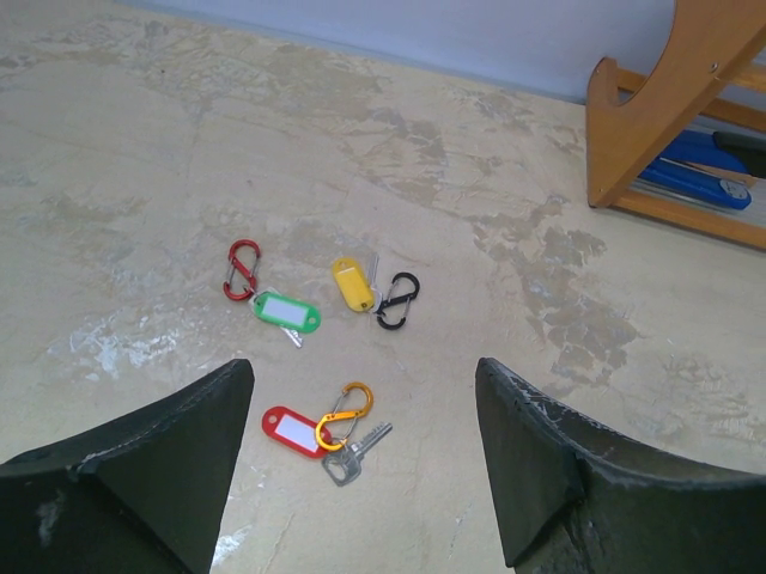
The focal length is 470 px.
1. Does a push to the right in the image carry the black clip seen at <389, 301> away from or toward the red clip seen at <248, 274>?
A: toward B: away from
B
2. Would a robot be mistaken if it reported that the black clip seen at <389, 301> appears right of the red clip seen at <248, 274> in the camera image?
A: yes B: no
B
